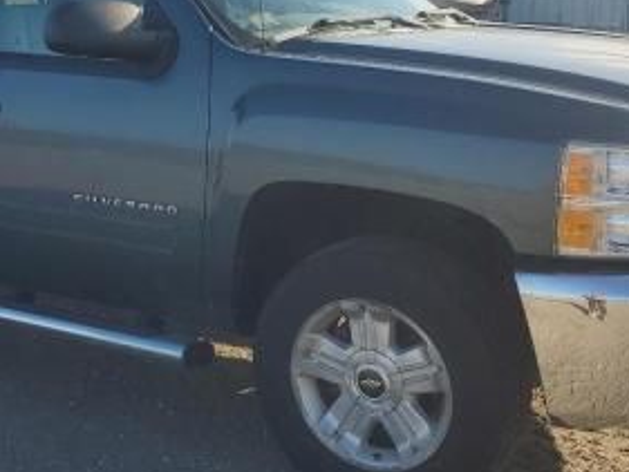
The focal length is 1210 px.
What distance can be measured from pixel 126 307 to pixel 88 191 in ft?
1.54

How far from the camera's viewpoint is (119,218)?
4.20m

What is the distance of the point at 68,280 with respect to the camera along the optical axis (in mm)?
4447

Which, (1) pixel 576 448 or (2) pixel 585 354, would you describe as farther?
(1) pixel 576 448

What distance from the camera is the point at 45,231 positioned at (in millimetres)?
4394

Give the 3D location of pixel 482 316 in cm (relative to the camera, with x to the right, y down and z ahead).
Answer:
(49, 24, 368)

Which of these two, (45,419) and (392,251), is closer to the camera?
(392,251)

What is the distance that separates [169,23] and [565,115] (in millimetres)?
1399

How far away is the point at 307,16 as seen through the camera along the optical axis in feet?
14.4

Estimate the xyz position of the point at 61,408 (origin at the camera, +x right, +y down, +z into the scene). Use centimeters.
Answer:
(-101, 69, 476)

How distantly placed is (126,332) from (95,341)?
116mm

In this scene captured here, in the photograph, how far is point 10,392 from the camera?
492 cm

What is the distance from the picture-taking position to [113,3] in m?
3.95

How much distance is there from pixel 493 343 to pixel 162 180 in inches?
48.3

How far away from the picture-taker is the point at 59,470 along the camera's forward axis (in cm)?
420

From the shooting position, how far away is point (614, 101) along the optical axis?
3505 mm

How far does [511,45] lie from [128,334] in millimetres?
1659

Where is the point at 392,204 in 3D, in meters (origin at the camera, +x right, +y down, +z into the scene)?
(0.24, -0.10, 3.89)

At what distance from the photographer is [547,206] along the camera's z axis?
347 centimetres

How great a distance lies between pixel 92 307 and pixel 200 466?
1843 millimetres

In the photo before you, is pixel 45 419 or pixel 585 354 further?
pixel 45 419
